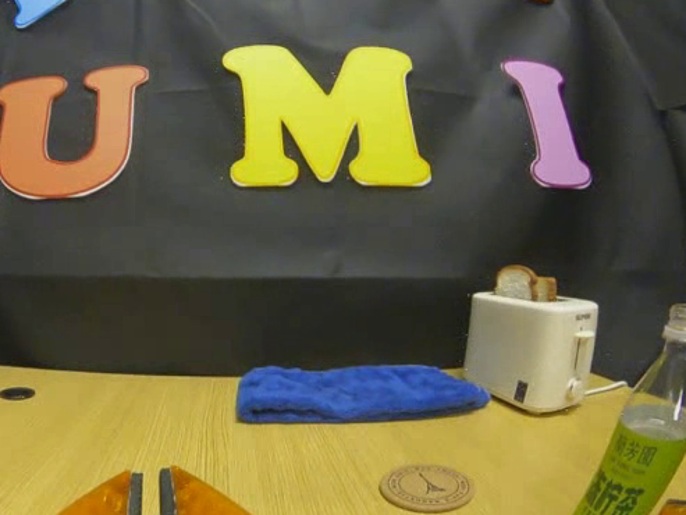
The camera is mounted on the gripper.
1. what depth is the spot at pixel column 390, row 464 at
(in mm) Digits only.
382
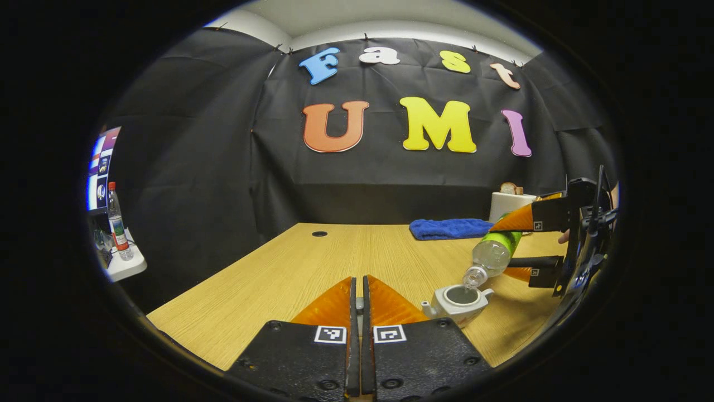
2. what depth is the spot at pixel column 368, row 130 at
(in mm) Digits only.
640
